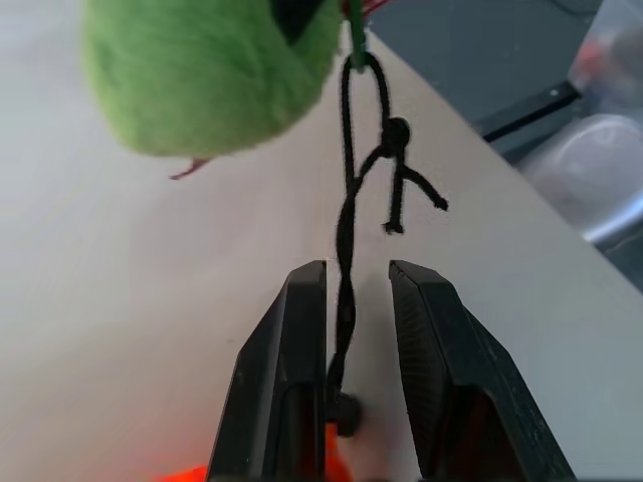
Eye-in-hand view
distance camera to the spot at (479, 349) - 65 mm
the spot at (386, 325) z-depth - 99 mm
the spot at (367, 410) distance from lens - 93 mm
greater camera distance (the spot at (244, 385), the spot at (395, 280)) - the spot at (395, 280)
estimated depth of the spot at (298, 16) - 64 mm
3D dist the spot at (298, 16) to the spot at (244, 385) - 61 mm
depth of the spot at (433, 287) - 77 mm
